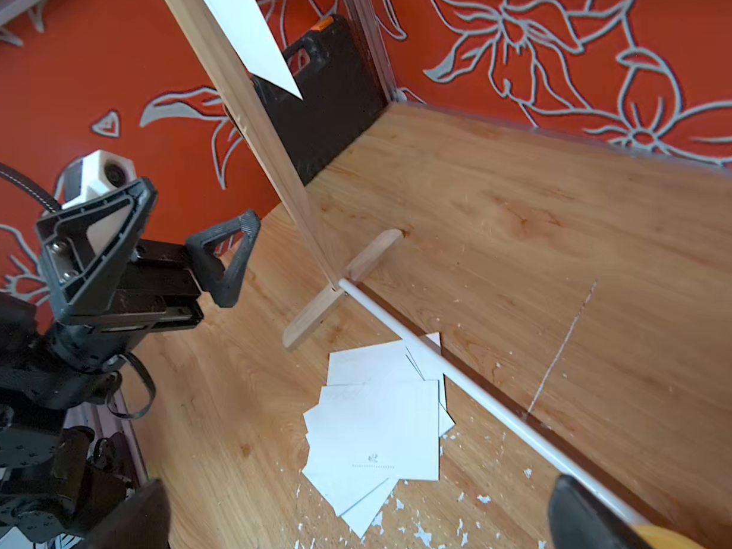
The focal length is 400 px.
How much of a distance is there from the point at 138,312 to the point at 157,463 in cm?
31.8

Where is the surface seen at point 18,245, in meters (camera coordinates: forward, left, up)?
(0.588, 0.518, 0.040)

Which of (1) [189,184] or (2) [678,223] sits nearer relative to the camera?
(2) [678,223]

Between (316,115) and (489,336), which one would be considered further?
(316,115)

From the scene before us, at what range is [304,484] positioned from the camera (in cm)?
42.7

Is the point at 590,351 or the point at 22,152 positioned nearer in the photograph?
the point at 590,351

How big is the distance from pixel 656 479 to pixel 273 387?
15.89 inches

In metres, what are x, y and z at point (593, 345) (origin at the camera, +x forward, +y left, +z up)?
(0.406, -0.229, -0.066)

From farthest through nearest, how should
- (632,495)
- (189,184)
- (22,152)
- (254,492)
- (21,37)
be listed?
(189,184) > (22,152) > (21,37) > (254,492) > (632,495)

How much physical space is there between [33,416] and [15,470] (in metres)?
0.101

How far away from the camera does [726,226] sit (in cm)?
42.7

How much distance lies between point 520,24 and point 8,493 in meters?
0.777

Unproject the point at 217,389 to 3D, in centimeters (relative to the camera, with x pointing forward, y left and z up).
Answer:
(54.9, 20.4, -14.7)

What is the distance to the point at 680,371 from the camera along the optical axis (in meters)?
0.364

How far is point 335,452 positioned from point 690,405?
0.333 meters

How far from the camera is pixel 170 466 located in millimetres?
501

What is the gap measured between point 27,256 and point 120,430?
0.943 ft

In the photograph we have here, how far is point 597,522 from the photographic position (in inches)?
3.11

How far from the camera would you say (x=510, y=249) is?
512 millimetres

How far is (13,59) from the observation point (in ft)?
1.664

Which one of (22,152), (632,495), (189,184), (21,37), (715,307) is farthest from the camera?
(189,184)

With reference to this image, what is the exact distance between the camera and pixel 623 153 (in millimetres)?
539

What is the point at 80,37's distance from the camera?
54.0 cm
